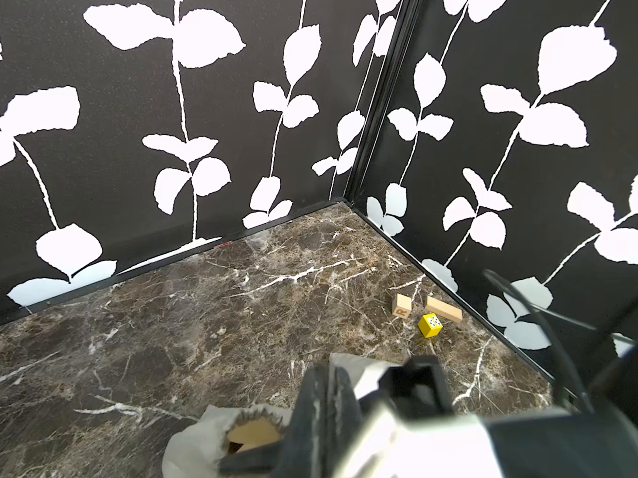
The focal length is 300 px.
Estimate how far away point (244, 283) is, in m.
0.585
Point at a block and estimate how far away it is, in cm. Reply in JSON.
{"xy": [439, 307], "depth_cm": 63.3}
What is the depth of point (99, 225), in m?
0.491
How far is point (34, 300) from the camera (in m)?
0.483
